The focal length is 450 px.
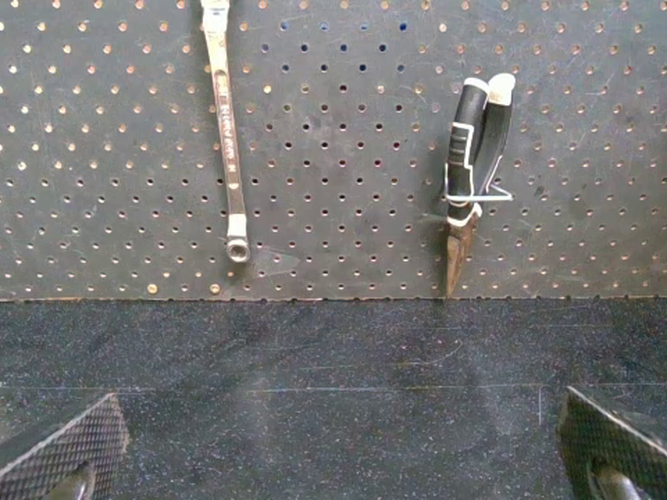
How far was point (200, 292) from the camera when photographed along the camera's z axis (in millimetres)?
377

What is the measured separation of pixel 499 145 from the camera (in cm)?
32.1

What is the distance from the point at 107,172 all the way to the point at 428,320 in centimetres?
26.9

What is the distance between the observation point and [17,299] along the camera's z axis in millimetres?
376

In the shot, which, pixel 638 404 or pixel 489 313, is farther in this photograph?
pixel 489 313

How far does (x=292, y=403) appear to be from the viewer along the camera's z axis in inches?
11.30

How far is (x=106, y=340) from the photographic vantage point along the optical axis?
336mm

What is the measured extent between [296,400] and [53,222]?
0.767 ft

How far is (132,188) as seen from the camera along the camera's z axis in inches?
13.20

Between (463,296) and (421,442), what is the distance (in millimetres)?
152

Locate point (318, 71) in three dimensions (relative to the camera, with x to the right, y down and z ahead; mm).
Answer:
(-10, -120, 302)

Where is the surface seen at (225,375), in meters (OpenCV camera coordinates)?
(-0.074, 0.086, 0.307)

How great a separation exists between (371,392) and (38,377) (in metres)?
0.23

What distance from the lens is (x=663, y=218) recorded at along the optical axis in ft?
1.16

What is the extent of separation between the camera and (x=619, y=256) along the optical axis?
36.9 centimetres

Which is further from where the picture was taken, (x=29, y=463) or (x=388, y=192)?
(x=388, y=192)

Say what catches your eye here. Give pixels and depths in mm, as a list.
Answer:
- wrench [225, 132]: 309 mm
- pliers [470, 165]: 301 mm

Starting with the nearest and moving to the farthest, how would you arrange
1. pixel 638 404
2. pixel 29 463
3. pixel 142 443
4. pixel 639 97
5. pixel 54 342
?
pixel 29 463 → pixel 142 443 → pixel 638 404 → pixel 639 97 → pixel 54 342
